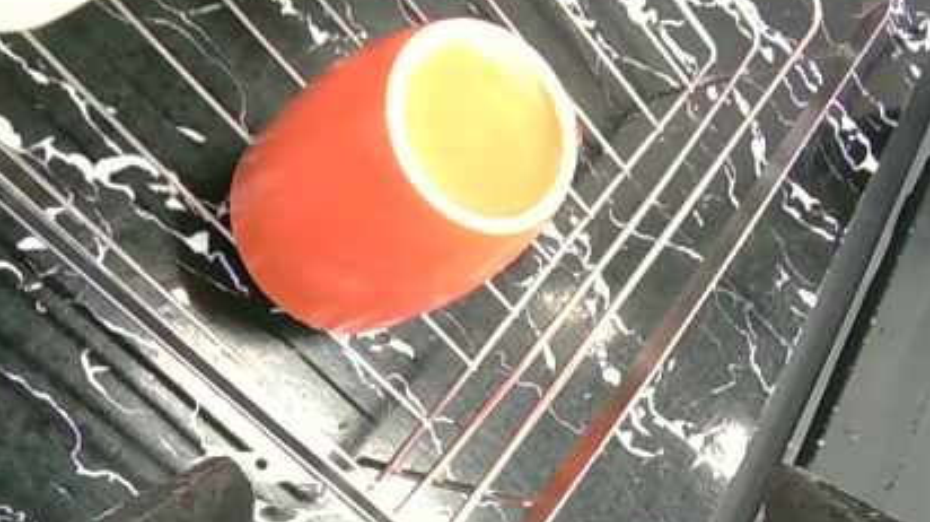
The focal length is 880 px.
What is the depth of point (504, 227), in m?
0.23
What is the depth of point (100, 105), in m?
0.30
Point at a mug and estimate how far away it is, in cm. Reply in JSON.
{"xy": [411, 172], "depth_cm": 21.8}
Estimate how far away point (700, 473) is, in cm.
43.3
